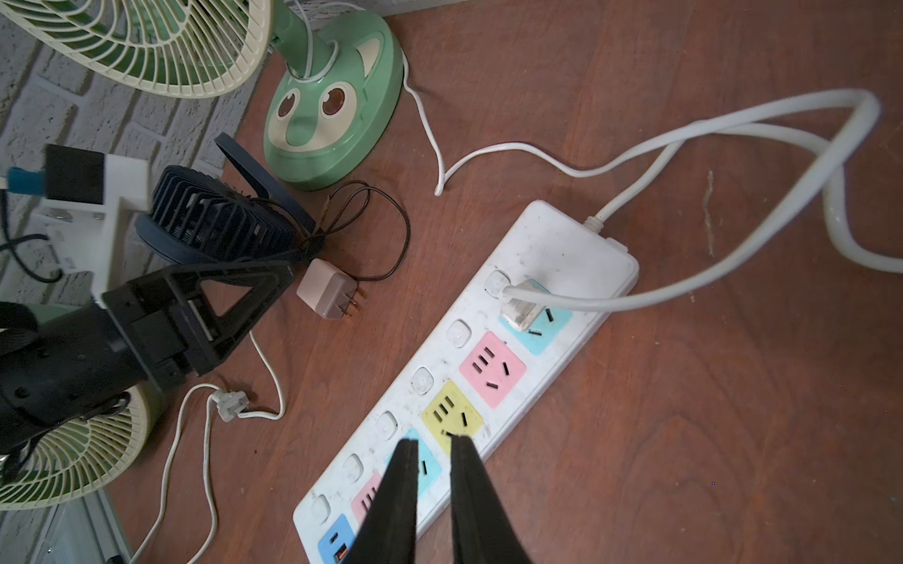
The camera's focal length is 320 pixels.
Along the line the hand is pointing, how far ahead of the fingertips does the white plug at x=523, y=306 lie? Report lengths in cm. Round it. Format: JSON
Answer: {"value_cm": 10}
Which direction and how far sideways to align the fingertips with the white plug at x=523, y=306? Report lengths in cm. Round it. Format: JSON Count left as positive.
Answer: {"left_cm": -5}
